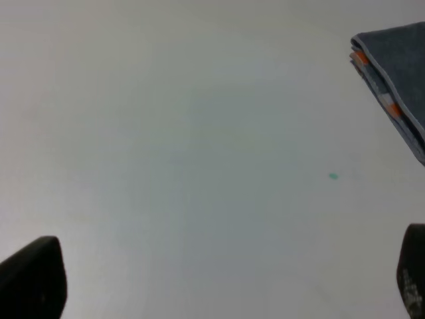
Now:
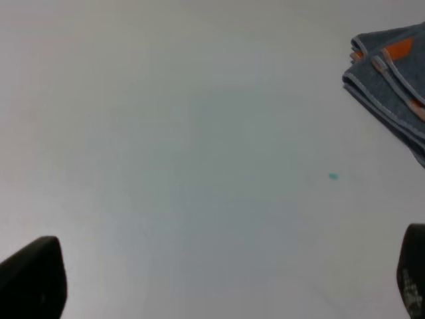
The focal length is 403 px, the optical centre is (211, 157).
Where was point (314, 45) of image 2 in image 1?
[314, 44]
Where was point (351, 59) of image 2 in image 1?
[351, 59]
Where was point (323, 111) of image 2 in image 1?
[322, 110]
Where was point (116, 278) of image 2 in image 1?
[116, 278]
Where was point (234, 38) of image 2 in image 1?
[234, 38]
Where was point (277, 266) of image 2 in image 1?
[276, 266]
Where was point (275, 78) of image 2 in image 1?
[275, 78]
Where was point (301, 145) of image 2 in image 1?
[301, 145]
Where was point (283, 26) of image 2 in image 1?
[283, 25]
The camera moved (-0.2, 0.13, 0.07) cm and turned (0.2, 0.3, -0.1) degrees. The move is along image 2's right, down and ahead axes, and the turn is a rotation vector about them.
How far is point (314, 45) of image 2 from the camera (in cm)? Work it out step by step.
Same point in image 1: (314, 44)
Lens distortion: small
Corrected for the turn = (314, 44) rotated by (-0.2, -0.3, 0.1) degrees = (312, 46)
Shift in x = 312 - 314 = -2 px, too small to triangulate
Depth by eye ≈ 46.9 cm
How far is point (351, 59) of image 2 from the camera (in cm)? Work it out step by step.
Same point in image 1: (351, 59)
Lens distortion: small
Corrected for the turn = (351, 59) rotated by (-0.2, -0.3, 0.1) degrees = (349, 61)
Shift in x = 349 - 351 = -2 px, too small to triangulate
Depth by eye ≈ 46.1 cm
